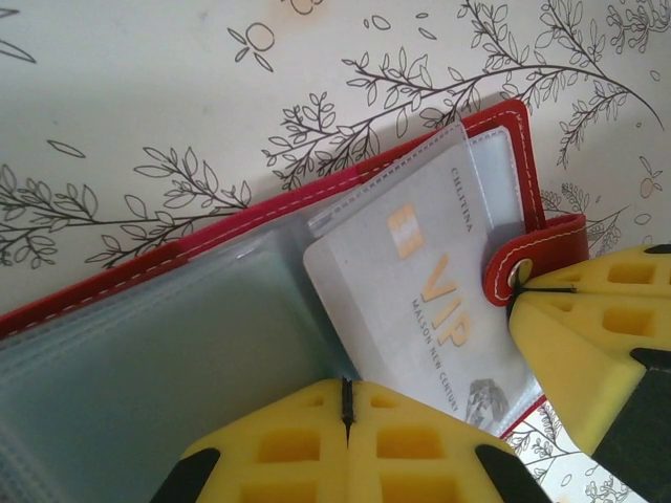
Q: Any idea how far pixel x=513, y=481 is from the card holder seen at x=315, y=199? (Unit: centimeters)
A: Roughly 6.4 cm.
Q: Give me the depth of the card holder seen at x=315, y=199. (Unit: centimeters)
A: Roughly 9.2 cm.
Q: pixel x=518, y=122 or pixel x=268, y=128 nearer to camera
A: Pixel x=268, y=128.
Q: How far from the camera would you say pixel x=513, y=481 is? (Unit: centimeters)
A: Roughly 5.5 cm.
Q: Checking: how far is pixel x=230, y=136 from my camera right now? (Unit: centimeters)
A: Roughly 8.5 cm.
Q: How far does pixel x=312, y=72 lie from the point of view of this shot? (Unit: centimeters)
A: Roughly 9.2 cm.
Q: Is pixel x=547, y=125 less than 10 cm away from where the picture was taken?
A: Nope.
